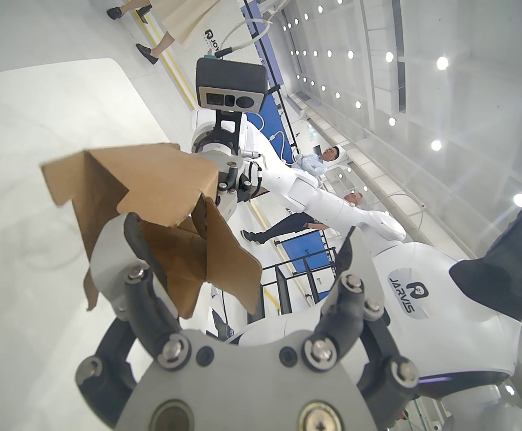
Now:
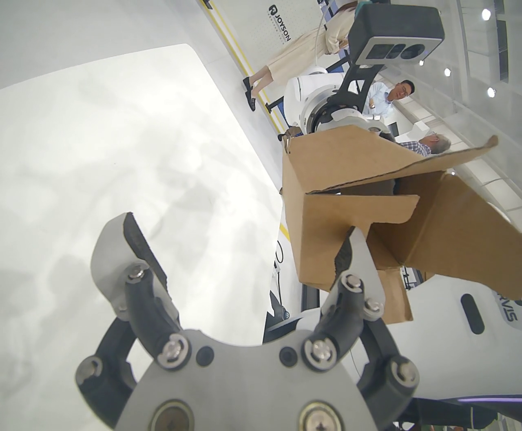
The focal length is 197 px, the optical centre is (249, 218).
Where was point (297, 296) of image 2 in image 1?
[243, 313]
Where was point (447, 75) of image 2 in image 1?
[358, 107]
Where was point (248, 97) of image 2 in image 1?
hidden
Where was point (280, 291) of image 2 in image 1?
[225, 309]
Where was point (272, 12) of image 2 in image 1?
[208, 36]
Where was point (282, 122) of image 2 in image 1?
hidden
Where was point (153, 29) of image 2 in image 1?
[79, 36]
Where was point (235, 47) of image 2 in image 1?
[172, 65]
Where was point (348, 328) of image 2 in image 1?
on the gripper
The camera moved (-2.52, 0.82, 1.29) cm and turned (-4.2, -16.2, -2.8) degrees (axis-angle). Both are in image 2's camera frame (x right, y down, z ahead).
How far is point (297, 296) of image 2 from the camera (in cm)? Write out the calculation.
In image 1: (243, 313)
Lens distortion: small
Without the rotation = (243, 313) rotated by (4.2, 16.2, 2.8) degrees = (295, 299)
Disparity in y = 299 - 296 = 3 px, too small to triangulate
Depth ≈ 200.1 cm
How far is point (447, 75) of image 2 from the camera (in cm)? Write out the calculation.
In image 1: (358, 107)
Lens distortion: too large to triangulate
Depth ≈ 355.2 cm
